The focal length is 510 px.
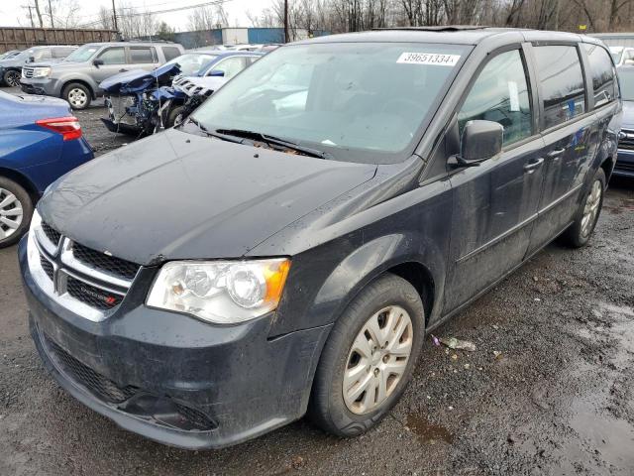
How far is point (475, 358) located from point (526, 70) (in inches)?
73.0

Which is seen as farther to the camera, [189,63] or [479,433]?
[189,63]

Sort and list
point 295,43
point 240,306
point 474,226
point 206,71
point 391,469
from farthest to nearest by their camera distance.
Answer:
1. point 206,71
2. point 295,43
3. point 474,226
4. point 391,469
5. point 240,306

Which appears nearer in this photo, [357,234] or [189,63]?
[357,234]

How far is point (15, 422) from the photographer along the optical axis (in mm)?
2527

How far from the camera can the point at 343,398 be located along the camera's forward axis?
2268mm

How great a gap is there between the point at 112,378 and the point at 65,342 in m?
0.32

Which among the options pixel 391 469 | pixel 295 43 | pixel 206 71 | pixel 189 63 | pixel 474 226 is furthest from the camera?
pixel 189 63

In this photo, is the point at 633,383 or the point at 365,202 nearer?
the point at 365,202

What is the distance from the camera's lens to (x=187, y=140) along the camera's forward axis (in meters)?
2.99

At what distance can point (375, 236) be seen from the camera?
2211mm

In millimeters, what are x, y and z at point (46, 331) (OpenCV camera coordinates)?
(-1223, 423, 2299)

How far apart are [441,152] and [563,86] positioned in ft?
5.92

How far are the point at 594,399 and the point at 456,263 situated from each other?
1083 mm

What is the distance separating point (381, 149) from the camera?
2527 mm

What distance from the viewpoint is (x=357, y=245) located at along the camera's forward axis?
2133mm

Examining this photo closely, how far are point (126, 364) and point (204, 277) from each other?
17.6 inches

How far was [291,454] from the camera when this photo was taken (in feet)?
7.74

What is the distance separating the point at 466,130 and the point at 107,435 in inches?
90.0

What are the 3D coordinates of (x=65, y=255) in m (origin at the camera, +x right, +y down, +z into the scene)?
(-1.07, 0.07, 2.17)

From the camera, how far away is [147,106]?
8914mm

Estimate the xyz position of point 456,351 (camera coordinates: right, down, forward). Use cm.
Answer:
(88, 72, 323)

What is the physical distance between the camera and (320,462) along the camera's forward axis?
91.3 inches
